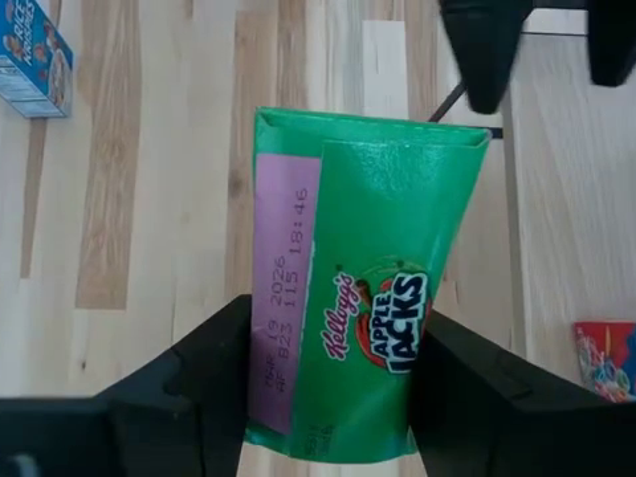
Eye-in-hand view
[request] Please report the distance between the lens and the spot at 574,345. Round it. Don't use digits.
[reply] twenty-six centimetres
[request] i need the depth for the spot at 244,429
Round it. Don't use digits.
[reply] nine centimetres
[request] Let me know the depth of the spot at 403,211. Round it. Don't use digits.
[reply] seven centimetres
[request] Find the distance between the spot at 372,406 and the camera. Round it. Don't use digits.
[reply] nine centimetres
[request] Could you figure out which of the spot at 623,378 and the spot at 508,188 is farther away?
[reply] the spot at 508,188
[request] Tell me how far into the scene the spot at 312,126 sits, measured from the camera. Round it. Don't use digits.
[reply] seven centimetres
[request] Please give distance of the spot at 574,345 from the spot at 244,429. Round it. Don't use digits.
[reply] twenty-three centimetres
